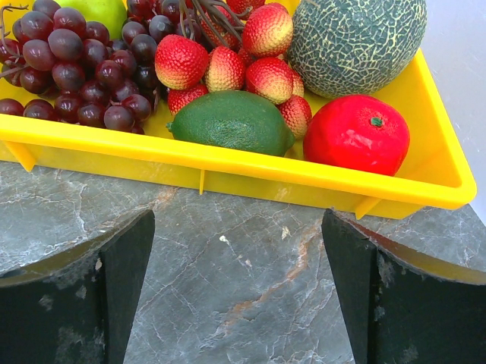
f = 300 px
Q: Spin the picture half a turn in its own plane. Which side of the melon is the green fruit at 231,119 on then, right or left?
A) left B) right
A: B
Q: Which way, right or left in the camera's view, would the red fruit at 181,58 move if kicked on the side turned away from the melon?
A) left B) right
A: B
